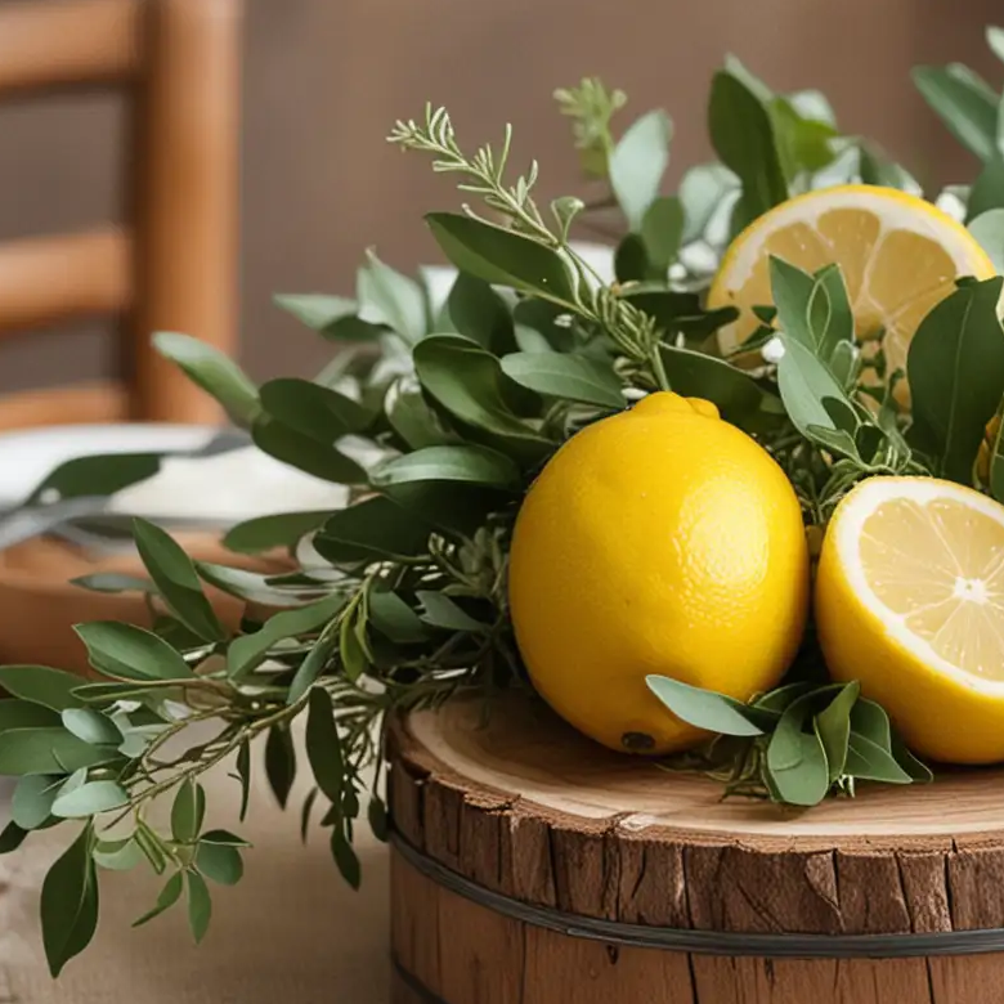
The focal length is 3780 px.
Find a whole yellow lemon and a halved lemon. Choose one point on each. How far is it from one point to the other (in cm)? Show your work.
Whole yellow lemon: at (658, 572), depth ≈ 76.1 cm
Halved lemon: at (957, 619), depth ≈ 77.3 cm
Offset across the image ≈ 6.1 cm
Depth offset = 77.3 − 76.1 = 1.2 cm
Total distance = √(offset across the image² + depth offset²) = √(6.1² + 1.2²) = 6.2 cm
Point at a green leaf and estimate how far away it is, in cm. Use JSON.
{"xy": [957, 376], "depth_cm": 79.9}
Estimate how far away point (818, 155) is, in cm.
89.1
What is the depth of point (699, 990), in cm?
76.5
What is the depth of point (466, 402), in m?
0.822
